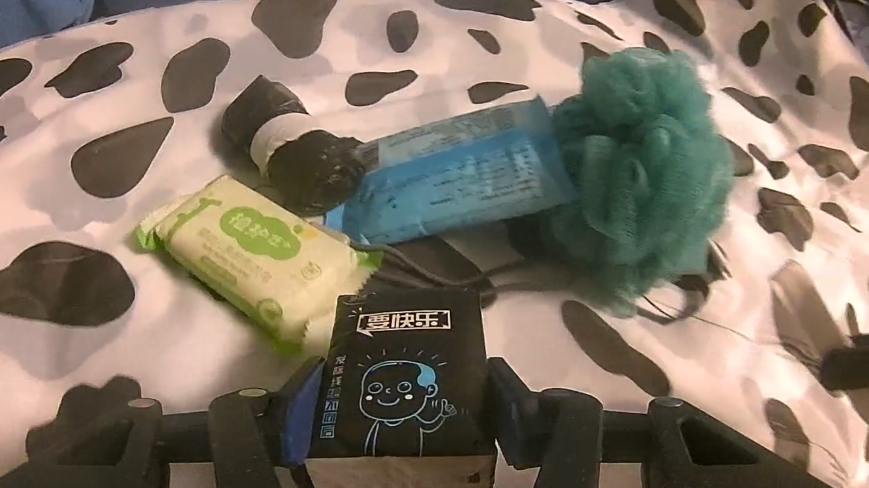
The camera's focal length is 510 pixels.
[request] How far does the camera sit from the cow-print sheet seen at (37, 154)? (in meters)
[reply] 0.226 m.
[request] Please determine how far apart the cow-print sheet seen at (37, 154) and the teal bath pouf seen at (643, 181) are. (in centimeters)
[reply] 31.0 cm.
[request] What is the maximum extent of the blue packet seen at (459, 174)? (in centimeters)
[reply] 11.1 cm.
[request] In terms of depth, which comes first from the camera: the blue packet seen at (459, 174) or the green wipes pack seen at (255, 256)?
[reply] The green wipes pack.
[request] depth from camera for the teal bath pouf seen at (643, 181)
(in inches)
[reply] 7.7 in.
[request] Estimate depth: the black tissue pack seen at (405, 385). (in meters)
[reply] 0.126 m.
